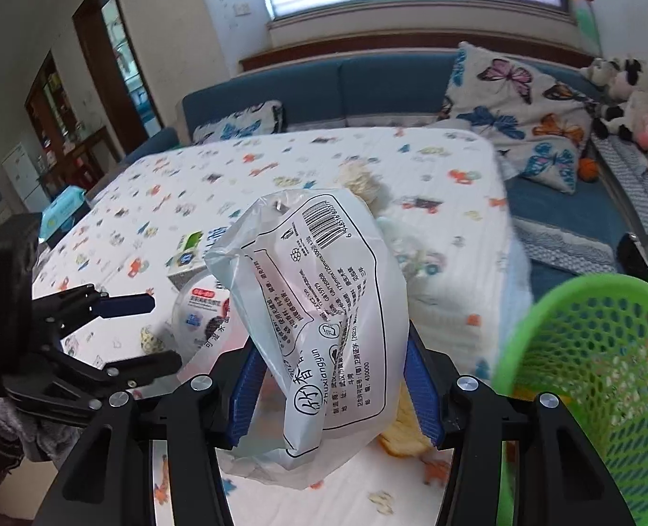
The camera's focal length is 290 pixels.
**Question:** What's the depth to pixel <390, 365>?
A) 15.4 cm
B) 10.3 cm
**Answer:** B) 10.3 cm

**Question:** So which is further, pixel <430, 395> or pixel <375, 481>?
A) pixel <430, 395>
B) pixel <375, 481>
**Answer:** B) pixel <375, 481>

**Question:** Does pixel <237, 361> appear deeper in the image than pixel <114, 238>?
A) Yes
B) No
**Answer:** B) No

**Question:** Please compare pixel <445, 114> and pixel <501, 83> and say which is nearer to the camera.
A) pixel <445, 114>
B) pixel <501, 83>
**Answer:** B) pixel <501, 83>

